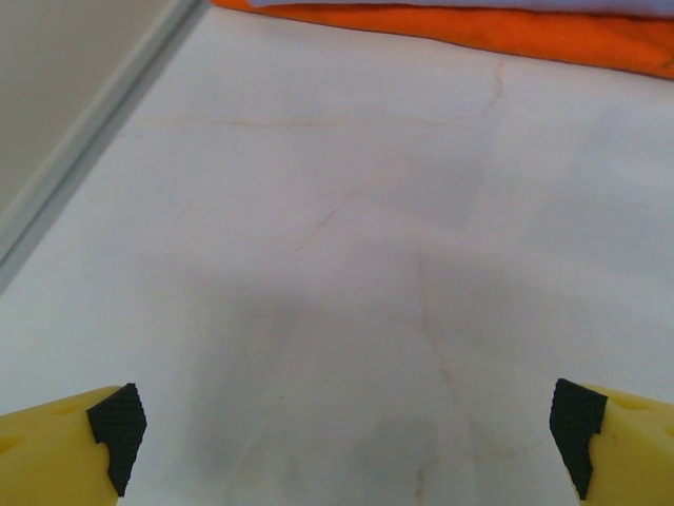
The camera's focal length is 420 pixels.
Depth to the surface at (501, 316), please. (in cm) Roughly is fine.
15 centimetres
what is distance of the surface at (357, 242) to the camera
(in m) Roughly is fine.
0.17 metres
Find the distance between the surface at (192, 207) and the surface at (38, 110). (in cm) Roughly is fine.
13 centimetres
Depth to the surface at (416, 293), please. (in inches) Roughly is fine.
6 inches
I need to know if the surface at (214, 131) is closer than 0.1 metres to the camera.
No
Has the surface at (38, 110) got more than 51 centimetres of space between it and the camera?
No
